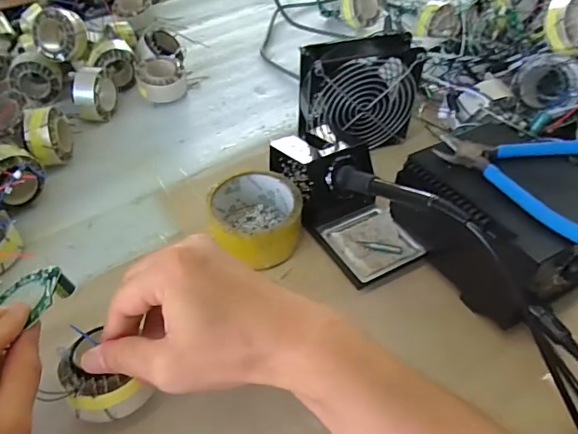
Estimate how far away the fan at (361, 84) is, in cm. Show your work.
Endpoints: (299, 88), (418, 88)
Physical size: about 12.8 cm
Size in pixels = 418 - 299 = 119 px
Focal length: about 460 px
Distance from the camera = focal length * physical size / size in pixels = 460 * 12.8 / 119 = 49.5 cm
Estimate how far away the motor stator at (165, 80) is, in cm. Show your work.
Endpoints: (136, 80), (187, 80)
Physical size: about 7.0 cm
Size in pixels = 187 - 136 = 51 px
Distance from the camera = focal length * physical size / size in pixels = 460 * 7.0 / 51 = 63.1 cm
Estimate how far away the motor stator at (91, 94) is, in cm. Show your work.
Endpoints: (94, 67), (94, 122)
Physical size: about 7.1 cm
Size in pixels = 122 - 67 = 55 px
Distance from the camera = focal length * physical size / size in pixels = 460 * 7.1 / 55 = 59.4 cm
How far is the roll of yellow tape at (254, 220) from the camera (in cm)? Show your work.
Endpoints: (254, 171), (255, 269)
Physical size: about 9.1 cm
Size in pixels = sqrt((255 - 254)^2 + (269 - 171)^2) = 98 px
Distance from the camera = focal length * physical size / size in pixels = 460 * 9.1 / 98 = 42.7 cm
